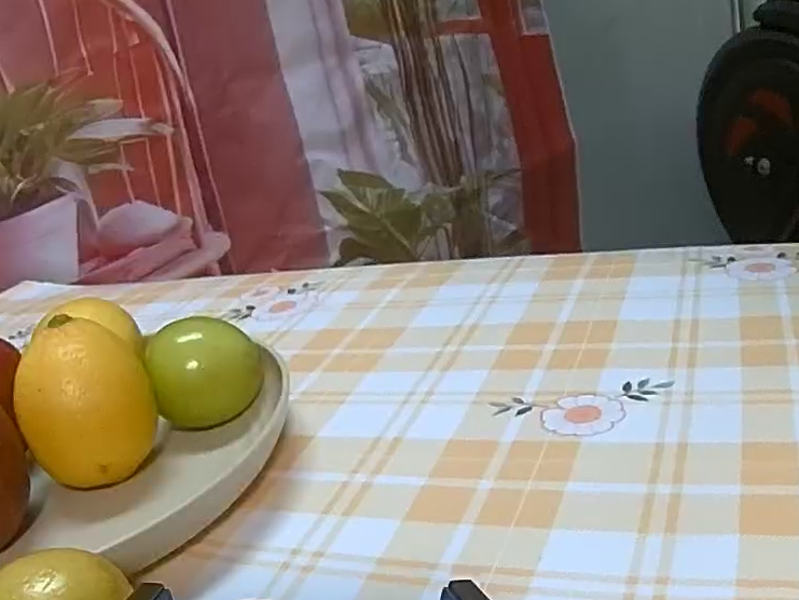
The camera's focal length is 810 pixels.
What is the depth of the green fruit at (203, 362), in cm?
33.1
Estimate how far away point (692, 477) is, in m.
0.230
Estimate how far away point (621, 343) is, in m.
0.323
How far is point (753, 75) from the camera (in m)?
1.092
